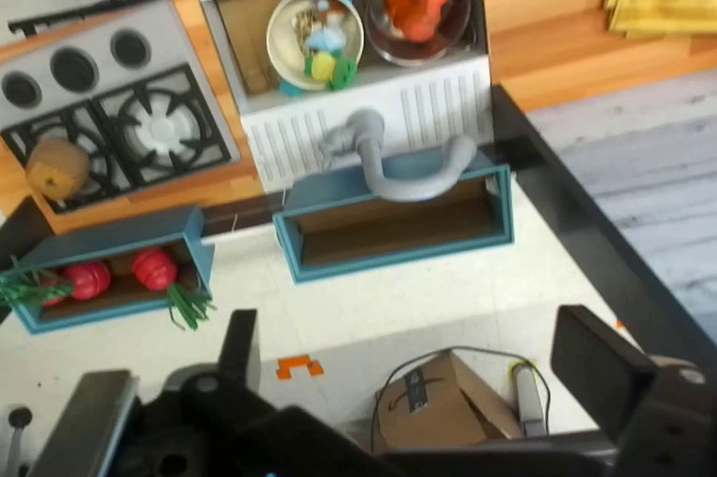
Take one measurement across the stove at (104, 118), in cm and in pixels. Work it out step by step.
True size: about 21.1 cm
Edge pixels: (70, 35), (133, 190)
Size in the image = sqrt((133 - 70)^2 + (190 - 35)^2) = 167 px
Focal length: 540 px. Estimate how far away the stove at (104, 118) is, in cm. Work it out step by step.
Distance = focal length * true size / size in the image = 540 * 21.1 / 167 = 68.2 cm
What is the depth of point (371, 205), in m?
0.75
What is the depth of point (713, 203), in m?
0.50
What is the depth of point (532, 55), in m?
0.66
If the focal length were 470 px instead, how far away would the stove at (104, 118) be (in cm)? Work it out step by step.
Distance = focal length * true size / size in the image = 470 * 21.1 / 167 = 59.4 cm
